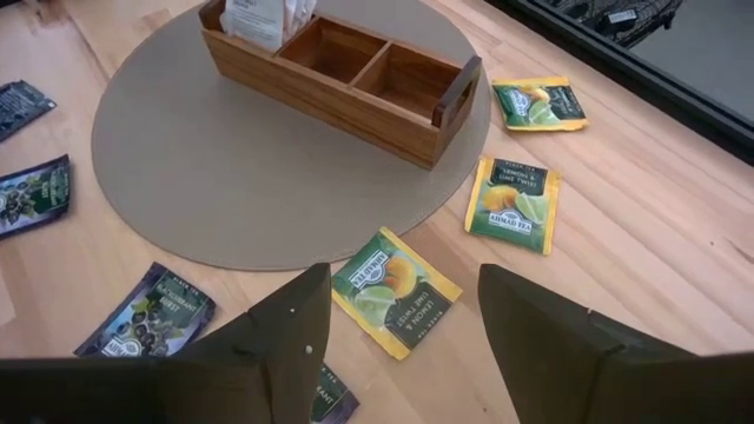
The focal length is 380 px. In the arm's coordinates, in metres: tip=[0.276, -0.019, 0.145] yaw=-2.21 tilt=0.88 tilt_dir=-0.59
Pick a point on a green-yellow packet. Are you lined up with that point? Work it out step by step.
Green-yellow packet: pixel (394, 293)
Where the gripper would land, going straight down: (404, 366)
Offset right in the image ≈ -0.005 m
Offset up in the image ≈ 0.047 m
Image right, in the arm's axes = (cos(yaw), sin(yaw)) = (cos(-2.21), sin(-2.21)) = (-0.597, -0.803)
Image up, in the arm's axes = (-sin(yaw), cos(yaw)) = (0.803, -0.597)
Move = offset right * image right + offset up * image up = -0.005 * (-0.597, -0.803) + 0.047 * (0.803, -0.597) = (0.041, -0.024) m
Target = tip + move = (0.276, -0.019) + (0.041, -0.024) = (0.317, -0.043) m
Distance to move = sqrt(0.041^2 + (-0.024)^2) = 0.048 m
Lined up (within 0.02 m)? 0.048 >= 0.02, so no
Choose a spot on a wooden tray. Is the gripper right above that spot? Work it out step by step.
Wooden tray: pixel (359, 80)
Where the gripper would land, going straight down: (404, 366)
Offset right in the image ≈ -0.029 m
Offset up in the image ≈ 0.212 m
Image right, in the arm's axes = (cos(yaw), sin(yaw)) = (cos(-2.21), sin(-2.21)) = (-0.597, -0.803)
Image up, in the arm's axes = (-sin(yaw), cos(yaw)) = (0.803, -0.597)
Move = offset right * image right + offset up * image up = -0.029 * (-0.597, -0.803) + 0.212 * (0.803, -0.597) = (0.188, -0.103) m
Target = tip + move = (0.276, -0.019) + (0.188, -0.103) = (0.464, -0.122) m
Distance to move = sqrt(0.188^2 + (-0.103)^2) = 0.214 m
Lined up (within 0.02 m)? 0.214 >= 0.02, so no
